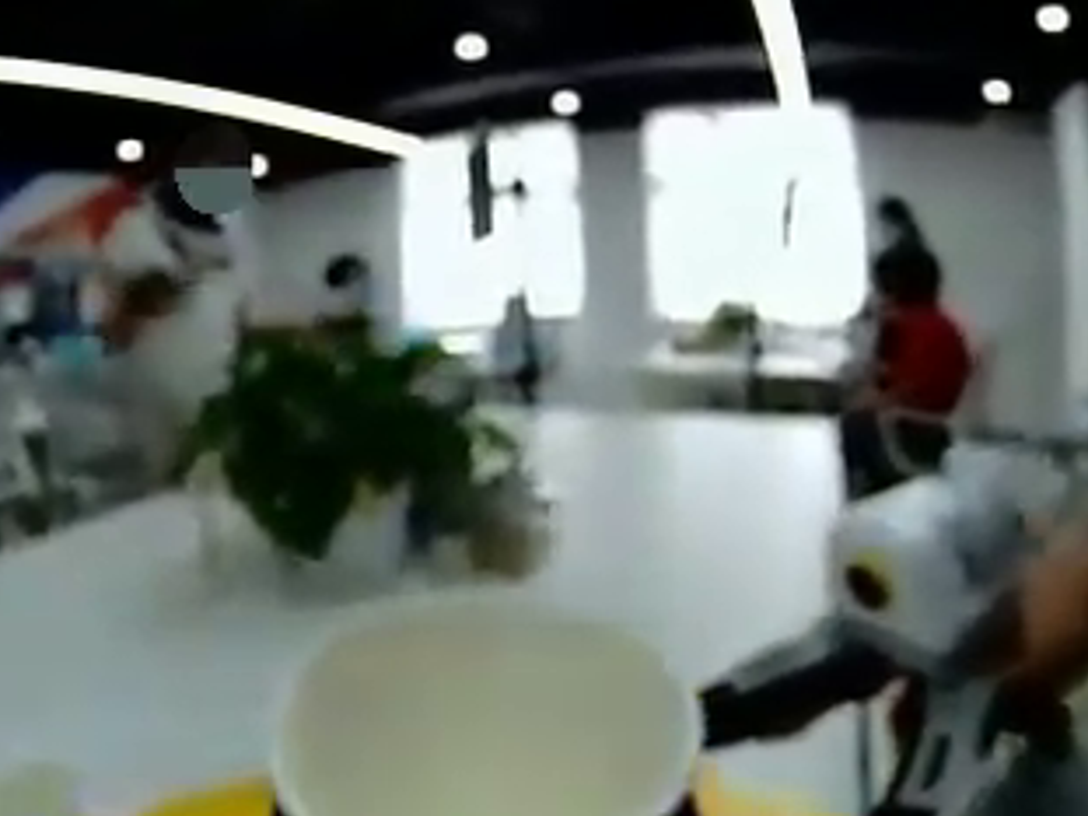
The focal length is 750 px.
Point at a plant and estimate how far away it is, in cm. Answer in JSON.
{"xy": [330, 422], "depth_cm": 81.9}
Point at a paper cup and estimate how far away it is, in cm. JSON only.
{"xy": [463, 702], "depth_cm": 12.7}
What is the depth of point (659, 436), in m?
1.736
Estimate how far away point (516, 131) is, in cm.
583.7
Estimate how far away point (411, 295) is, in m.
6.670
